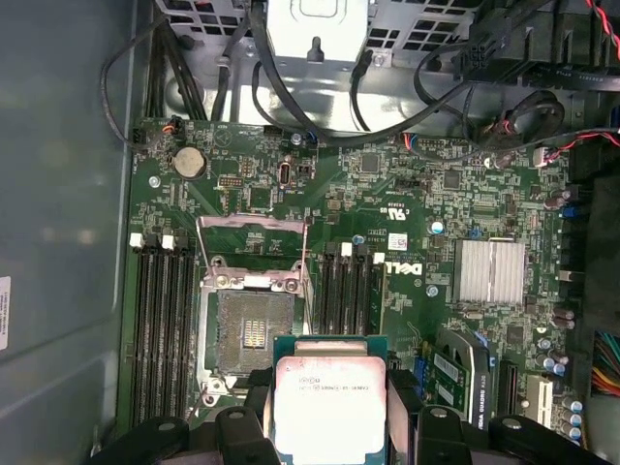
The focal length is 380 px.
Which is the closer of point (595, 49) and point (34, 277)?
point (34, 277)

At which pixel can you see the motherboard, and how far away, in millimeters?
(407,194), 271 millimeters

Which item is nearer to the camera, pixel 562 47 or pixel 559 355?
pixel 562 47

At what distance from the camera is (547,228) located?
273mm

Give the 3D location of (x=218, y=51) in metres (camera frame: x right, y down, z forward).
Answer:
(-0.068, -0.138, 0.283)

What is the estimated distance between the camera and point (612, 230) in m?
0.229

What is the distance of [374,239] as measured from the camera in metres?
0.269

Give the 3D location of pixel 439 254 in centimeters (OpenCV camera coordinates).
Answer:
(9.1, 1.2, 27.0)

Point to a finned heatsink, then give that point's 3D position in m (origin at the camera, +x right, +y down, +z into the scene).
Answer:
(491,269), at (0.125, 0.022, 0.262)

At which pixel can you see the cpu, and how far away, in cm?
(329,406), 14.3 cm

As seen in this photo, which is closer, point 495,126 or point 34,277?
point 34,277

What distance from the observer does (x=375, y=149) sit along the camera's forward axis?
270 mm

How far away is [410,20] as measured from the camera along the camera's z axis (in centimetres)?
24.0

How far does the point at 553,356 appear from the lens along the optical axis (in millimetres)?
270

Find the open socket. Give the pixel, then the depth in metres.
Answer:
(248, 328), 0.263 metres

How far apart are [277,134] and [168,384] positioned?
0.618 ft

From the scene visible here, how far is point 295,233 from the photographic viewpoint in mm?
268

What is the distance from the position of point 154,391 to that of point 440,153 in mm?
260

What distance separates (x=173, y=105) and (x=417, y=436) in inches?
10.61

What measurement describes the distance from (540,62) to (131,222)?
0.873 ft

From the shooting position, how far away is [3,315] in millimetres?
158
